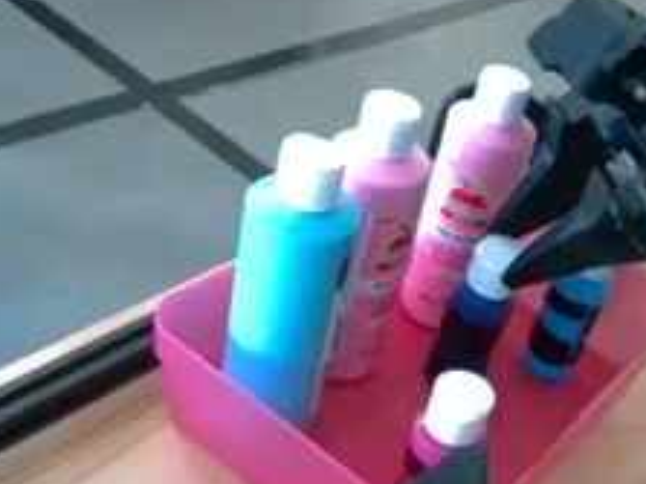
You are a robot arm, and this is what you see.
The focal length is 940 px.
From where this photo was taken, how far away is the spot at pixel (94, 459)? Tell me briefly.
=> Maybe 0.47m.
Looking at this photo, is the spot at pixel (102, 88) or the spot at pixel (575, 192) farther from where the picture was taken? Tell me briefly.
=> The spot at pixel (102, 88) is more distant.
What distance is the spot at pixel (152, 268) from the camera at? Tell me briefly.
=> Estimated at 1.90m.
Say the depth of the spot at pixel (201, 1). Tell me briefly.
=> The camera is 2.85m from the spot at pixel (201, 1).
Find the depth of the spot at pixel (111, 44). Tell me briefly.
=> I'd say 2.57m.
